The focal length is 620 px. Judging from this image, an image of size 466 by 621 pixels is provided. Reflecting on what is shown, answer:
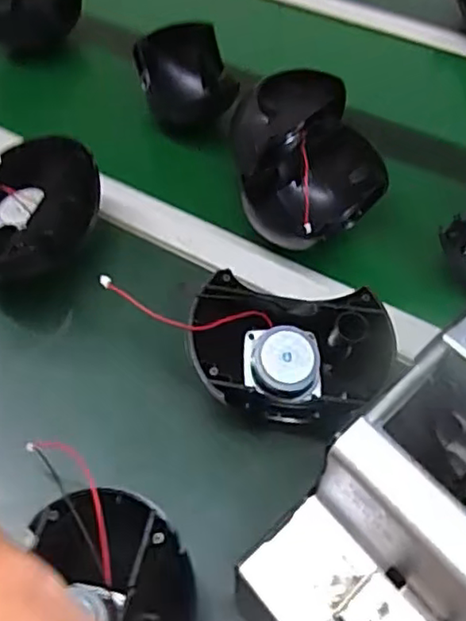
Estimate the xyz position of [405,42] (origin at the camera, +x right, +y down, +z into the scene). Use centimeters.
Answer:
(22.6, -35.0, 77.0)

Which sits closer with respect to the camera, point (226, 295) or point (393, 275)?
point (226, 295)

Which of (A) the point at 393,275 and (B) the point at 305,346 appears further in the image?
(A) the point at 393,275

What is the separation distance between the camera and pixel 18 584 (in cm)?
24.2

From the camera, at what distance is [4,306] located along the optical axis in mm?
491

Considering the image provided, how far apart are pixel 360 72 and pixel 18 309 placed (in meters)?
0.58

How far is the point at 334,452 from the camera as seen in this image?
0.30 m

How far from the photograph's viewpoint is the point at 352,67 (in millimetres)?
821

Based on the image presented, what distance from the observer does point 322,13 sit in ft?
2.58

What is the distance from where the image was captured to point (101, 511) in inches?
13.99

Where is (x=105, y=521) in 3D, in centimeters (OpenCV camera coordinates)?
(-6.8, 10.9, 35.4)

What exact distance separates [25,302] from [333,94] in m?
0.33

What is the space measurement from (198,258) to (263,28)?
1.515 ft

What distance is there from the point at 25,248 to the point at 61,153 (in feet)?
0.33

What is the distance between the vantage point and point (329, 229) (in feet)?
1.62

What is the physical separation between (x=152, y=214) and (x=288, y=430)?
0.773 feet

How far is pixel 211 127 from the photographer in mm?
607

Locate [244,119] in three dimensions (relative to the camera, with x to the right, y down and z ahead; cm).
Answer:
(1.0, -16.7, 52.3)

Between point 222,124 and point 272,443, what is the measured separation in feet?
1.05

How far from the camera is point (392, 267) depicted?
1.973ft
